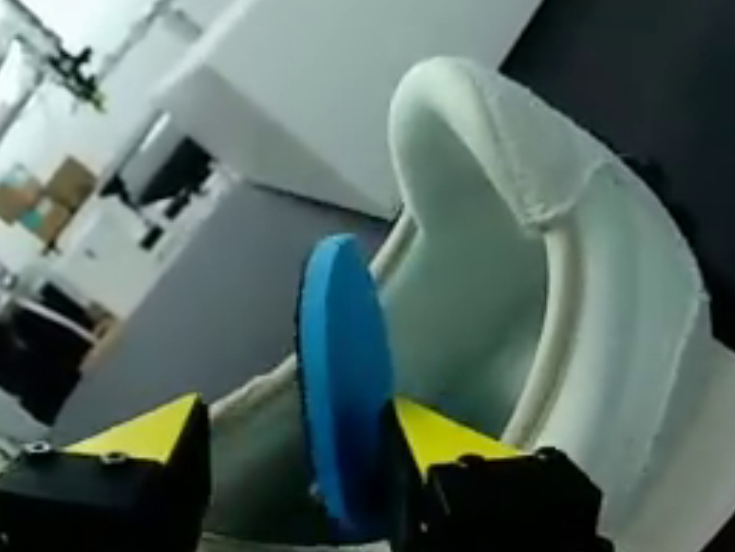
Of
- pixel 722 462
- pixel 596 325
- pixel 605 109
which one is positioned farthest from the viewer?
pixel 605 109

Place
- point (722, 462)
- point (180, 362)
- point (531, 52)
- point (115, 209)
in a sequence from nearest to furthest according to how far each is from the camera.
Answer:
point (722, 462) → point (531, 52) → point (180, 362) → point (115, 209)

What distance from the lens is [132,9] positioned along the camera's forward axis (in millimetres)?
4179

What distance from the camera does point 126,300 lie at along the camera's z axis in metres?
3.597

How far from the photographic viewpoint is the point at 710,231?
177 mm

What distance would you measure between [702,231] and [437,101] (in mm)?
121

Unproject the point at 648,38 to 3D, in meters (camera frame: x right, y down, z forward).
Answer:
(0.142, -0.111, 0.259)

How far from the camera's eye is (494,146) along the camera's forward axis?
10.2 cm

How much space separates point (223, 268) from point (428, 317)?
39.9 centimetres

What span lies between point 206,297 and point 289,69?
270 mm

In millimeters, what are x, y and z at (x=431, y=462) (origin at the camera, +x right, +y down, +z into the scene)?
(11, 30, 94)

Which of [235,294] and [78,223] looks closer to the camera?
[235,294]

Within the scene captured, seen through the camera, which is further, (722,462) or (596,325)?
(722,462)

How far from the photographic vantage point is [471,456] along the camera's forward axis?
3.78 inches

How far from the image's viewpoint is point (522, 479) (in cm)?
8.7

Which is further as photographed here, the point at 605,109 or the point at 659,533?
the point at 605,109

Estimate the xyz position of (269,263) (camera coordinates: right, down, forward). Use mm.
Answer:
(-74, -9, 454)

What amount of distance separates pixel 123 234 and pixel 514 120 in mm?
3789

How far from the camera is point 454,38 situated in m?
0.340

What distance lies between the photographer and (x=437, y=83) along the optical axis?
113 millimetres

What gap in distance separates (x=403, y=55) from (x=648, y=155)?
16.1 centimetres

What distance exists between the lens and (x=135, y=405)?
476mm

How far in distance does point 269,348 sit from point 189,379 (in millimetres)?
98
